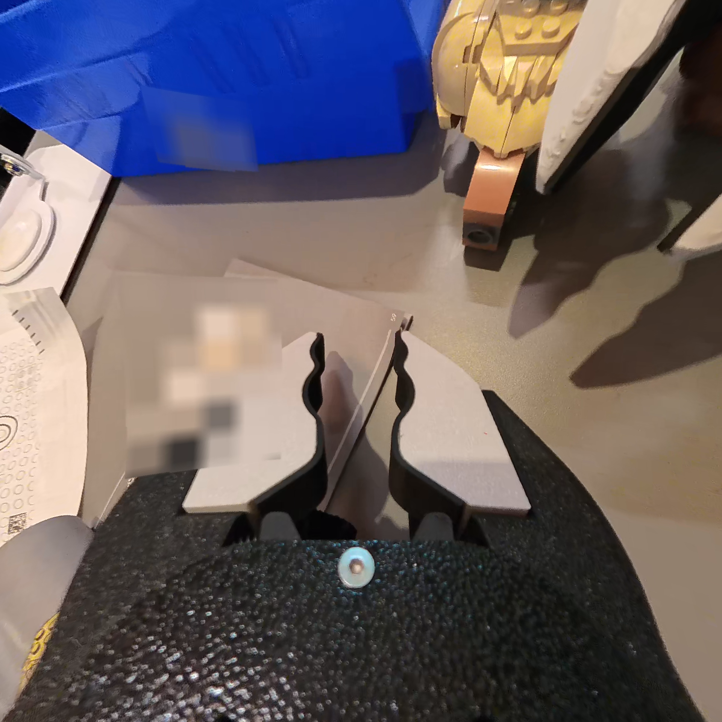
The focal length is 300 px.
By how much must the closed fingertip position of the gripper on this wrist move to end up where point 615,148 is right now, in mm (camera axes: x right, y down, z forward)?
(121, -90, 0)

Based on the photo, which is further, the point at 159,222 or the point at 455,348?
the point at 159,222

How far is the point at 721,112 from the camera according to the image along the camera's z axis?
0.109 meters

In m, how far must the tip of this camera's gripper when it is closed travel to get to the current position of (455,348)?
0.046

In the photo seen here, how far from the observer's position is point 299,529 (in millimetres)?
138

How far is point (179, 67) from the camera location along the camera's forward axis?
0.150 meters

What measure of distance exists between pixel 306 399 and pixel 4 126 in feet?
7.019

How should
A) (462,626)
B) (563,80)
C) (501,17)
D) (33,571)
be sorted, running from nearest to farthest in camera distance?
(462,626) < (563,80) < (501,17) < (33,571)

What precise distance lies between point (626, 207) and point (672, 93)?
62mm

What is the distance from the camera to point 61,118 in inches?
7.95

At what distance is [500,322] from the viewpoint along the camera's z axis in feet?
0.461

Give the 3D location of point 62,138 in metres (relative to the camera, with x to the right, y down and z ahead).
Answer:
(-0.220, -0.165, 0.224)

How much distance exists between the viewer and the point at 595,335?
0.127 m

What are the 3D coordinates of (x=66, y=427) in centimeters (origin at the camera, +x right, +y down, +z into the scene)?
(-19.8, 4.5, 20.4)

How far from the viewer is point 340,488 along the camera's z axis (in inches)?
5.68

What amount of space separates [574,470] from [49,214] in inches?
17.06

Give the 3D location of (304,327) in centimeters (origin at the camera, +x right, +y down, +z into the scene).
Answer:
(-3.1, -1.9, 16.9)

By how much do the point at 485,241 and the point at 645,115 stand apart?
9.9cm

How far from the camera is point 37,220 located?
0.895ft

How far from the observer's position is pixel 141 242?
23.7 centimetres

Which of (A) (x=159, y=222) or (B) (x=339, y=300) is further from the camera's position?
(A) (x=159, y=222)

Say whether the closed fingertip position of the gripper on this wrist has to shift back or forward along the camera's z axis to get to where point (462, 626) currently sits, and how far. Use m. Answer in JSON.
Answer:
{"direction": "back", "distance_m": 0.100}

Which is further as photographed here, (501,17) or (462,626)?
(501,17)

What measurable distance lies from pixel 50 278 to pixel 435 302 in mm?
319

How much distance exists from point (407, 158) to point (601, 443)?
176mm

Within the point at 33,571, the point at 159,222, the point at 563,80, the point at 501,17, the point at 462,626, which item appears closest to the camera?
the point at 462,626

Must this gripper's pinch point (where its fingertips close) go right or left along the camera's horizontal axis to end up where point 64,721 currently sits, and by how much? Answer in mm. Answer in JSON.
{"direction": "left", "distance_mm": 34}
